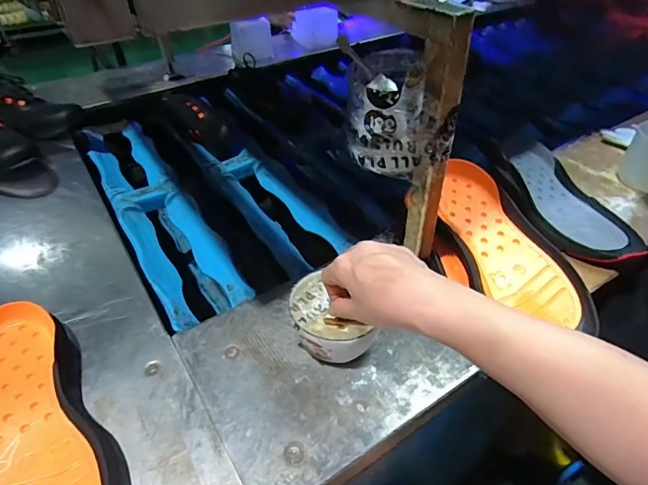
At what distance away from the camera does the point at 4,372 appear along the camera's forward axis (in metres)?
0.442

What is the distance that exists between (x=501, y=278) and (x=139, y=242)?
0.576 metres

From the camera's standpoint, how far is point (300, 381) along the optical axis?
0.465 m

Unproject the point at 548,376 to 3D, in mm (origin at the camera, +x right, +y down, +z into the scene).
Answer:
(149, 89, 287)

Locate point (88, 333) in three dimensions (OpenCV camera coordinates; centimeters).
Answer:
(-29.0, 11.2, 51.6)

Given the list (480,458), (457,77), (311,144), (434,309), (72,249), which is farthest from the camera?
(311,144)

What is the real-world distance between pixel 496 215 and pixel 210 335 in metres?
0.398

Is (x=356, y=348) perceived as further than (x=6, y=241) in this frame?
No

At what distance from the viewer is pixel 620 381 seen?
0.270 meters

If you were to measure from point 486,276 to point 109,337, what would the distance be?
0.463 m

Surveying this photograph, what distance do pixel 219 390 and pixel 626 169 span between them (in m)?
0.757

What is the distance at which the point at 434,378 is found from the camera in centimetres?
46.6

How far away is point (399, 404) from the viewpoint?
44.5 cm

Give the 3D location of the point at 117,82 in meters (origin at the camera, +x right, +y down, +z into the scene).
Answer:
(-0.603, -0.467, 1.225)

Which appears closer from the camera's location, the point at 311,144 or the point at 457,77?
the point at 457,77

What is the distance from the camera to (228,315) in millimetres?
538

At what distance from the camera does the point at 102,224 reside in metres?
0.680

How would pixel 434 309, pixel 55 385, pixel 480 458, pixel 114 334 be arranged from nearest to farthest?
pixel 434 309 → pixel 55 385 → pixel 114 334 → pixel 480 458

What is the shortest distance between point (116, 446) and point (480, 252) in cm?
46.0

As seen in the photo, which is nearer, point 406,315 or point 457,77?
point 406,315

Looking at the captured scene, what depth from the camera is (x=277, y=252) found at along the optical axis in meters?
0.703

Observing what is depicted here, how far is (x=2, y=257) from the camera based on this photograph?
2.057ft

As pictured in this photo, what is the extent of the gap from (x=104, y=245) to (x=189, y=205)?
0.197 meters
